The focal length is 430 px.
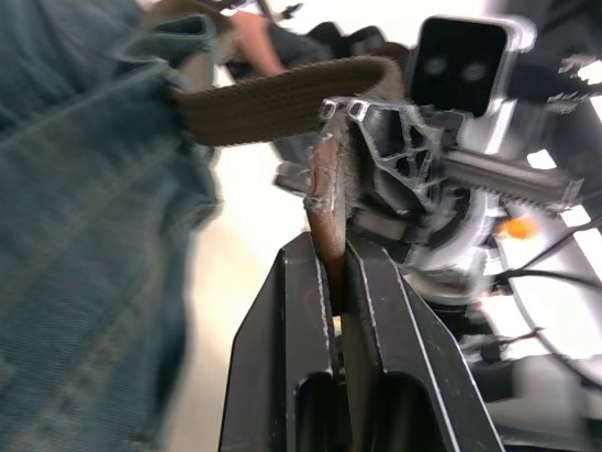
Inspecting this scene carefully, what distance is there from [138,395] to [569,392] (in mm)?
276

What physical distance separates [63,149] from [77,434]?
11.8cm

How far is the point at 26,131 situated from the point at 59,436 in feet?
0.391

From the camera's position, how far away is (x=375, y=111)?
0.105 m

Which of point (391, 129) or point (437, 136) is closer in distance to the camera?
point (391, 129)

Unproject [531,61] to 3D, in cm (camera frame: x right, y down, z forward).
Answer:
(9.9, -7.1, 18.5)

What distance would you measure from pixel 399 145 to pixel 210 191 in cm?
19.0

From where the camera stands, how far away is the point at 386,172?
0.114 meters

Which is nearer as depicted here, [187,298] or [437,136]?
[437,136]

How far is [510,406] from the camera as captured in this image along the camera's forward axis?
0.297 meters

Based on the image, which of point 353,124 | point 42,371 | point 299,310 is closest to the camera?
point 299,310

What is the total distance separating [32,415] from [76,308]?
40 millimetres

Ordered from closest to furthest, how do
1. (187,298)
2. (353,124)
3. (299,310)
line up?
(299,310), (353,124), (187,298)

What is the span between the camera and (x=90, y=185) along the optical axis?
7.71 inches

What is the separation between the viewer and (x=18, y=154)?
167mm

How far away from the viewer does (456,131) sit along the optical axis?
166 mm

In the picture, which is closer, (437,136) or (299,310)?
(299,310)

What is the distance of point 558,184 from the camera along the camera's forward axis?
0.149 meters

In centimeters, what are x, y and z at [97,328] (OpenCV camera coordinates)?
(-8.0, 4.0, 16.8)

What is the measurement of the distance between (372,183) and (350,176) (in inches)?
0.44

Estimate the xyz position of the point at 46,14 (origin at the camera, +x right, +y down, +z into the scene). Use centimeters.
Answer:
(-14.1, -11.7, 23.2)

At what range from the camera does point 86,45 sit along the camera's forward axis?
0.258 metres

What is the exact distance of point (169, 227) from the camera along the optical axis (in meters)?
0.243
